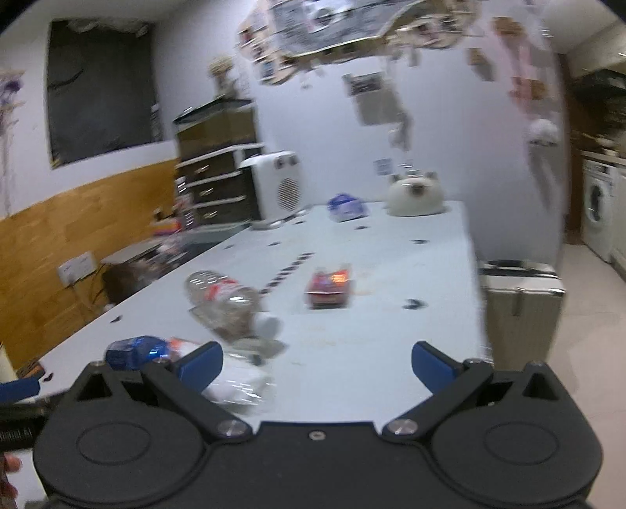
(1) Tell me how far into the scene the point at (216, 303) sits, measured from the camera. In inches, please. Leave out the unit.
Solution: 14.6
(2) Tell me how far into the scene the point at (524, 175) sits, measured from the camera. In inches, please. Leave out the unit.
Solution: 29.6
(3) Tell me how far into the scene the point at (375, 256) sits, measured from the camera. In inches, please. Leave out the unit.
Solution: 22.2
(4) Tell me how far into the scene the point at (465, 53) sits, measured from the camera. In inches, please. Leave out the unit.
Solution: 25.8
